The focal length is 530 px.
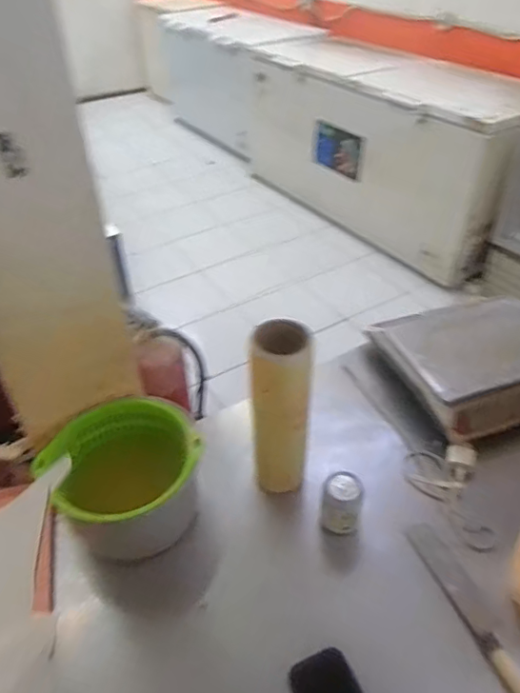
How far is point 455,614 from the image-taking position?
754 mm

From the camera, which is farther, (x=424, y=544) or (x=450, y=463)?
(x=450, y=463)

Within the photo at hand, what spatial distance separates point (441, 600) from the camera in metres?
0.77

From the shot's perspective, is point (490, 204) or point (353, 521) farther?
point (490, 204)

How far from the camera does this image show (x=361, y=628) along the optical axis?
0.76 m

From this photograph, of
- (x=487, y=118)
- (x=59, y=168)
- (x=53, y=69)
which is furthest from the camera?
(x=487, y=118)

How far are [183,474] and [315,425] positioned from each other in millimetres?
335

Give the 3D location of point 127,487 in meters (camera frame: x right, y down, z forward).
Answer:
(-0.200, 0.213, 0.802)

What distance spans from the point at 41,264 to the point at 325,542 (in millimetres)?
594

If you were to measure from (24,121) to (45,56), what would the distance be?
0.07 m

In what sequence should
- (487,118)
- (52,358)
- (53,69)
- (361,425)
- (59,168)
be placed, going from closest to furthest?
(53,69) < (59,168) < (52,358) < (361,425) < (487,118)

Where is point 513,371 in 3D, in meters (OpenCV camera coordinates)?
(0.486, 0.048, 1.020)

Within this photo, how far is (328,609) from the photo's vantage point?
0.78 m

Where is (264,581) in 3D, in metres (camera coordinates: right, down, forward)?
(0.007, 0.357, 0.808)

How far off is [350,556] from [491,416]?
0.40 metres

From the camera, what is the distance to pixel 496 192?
2.52m

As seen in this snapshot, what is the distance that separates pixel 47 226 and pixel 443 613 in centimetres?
76.6

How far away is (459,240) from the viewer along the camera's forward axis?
2.68 metres

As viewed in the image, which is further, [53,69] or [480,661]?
[480,661]

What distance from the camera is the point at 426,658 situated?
722mm

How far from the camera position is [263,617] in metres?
0.78

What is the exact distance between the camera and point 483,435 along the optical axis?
101.5 centimetres

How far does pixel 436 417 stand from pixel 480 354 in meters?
0.17
